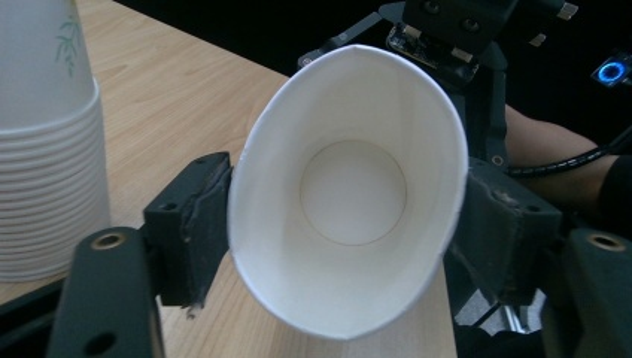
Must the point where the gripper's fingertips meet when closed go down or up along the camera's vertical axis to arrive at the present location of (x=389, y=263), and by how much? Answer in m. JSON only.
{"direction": "down", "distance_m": 0.026}

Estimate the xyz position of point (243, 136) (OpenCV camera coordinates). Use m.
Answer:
(-0.076, -0.045, 0.339)

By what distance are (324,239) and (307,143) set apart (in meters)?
0.042

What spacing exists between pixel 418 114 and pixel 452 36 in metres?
0.091

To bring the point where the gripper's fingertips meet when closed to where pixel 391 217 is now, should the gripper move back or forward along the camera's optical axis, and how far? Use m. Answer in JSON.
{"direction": "forward", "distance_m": 0.023}

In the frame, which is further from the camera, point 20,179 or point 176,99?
point 176,99

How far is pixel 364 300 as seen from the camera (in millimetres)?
97

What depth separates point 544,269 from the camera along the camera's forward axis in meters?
0.069

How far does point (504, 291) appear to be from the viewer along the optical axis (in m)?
0.074

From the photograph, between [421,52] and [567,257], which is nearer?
[567,257]

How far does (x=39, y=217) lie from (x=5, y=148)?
4.2 cm

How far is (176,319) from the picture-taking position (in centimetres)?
18.5

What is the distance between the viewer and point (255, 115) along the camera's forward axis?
37.8 centimetres

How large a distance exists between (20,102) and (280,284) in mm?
118

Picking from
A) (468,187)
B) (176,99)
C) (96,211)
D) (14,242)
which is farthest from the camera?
(176,99)

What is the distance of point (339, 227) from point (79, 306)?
0.100 meters

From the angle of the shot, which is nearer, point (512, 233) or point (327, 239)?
point (512, 233)

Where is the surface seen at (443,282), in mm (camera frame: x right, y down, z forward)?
(113, 92, 286)

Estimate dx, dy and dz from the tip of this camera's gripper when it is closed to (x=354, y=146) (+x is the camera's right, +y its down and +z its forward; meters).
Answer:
(0.006, -0.016, 0.025)

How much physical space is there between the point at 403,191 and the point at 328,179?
3.2 cm

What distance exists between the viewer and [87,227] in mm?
180

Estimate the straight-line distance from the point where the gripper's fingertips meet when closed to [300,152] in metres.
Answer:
0.025

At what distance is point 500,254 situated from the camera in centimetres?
7.4

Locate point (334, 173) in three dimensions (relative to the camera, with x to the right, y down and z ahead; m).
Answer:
(0.008, -0.002, 0.140)

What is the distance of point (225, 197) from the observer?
0.305ft

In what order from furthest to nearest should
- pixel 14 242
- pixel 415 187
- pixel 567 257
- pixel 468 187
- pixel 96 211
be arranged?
1. pixel 96 211
2. pixel 14 242
3. pixel 415 187
4. pixel 468 187
5. pixel 567 257

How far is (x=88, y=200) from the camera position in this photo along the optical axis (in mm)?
171
